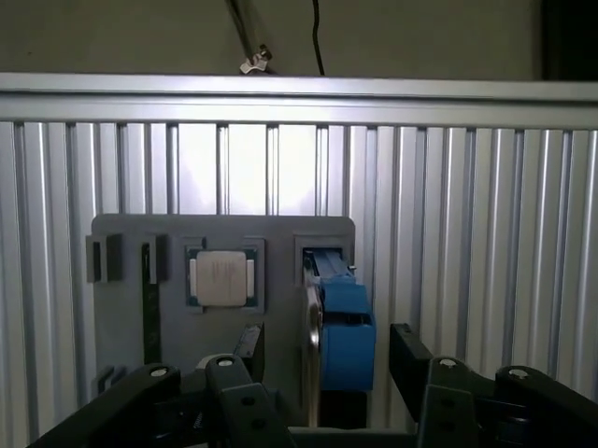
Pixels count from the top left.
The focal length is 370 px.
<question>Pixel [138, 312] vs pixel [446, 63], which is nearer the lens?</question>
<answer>pixel [138, 312]</answer>
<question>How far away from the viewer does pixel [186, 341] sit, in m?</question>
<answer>about 0.293 m</answer>
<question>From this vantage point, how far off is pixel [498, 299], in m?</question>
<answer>about 0.305 m</answer>
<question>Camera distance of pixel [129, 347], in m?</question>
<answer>about 0.294 m</answer>
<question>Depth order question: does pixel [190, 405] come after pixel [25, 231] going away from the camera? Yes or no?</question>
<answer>no</answer>
